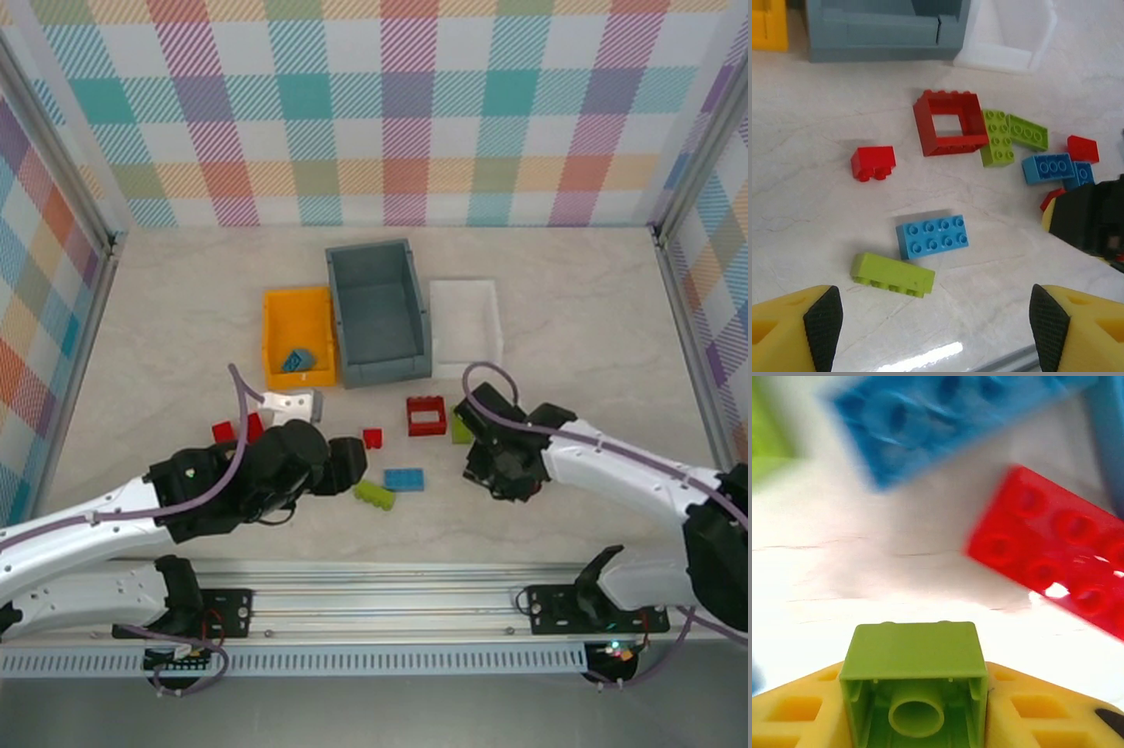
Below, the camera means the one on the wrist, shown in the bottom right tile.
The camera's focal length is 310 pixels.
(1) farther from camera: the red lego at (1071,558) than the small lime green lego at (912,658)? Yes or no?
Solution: yes
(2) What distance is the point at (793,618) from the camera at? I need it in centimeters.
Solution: 13.3 centimeters
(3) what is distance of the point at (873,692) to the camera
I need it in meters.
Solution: 0.079 meters
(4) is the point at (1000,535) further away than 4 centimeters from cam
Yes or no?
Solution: yes
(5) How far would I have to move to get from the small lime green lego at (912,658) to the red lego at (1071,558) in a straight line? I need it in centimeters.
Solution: 5.6 centimeters
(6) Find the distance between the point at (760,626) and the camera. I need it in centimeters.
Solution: 13.6 centimeters
